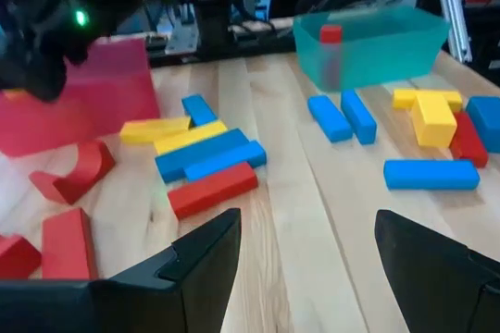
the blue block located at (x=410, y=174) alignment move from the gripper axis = Right 100 millimeters / down 37 millimeters
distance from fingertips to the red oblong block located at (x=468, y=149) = 236 millimeters
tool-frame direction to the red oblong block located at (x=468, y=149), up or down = Down
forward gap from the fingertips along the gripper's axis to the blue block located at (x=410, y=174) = 145 millimeters
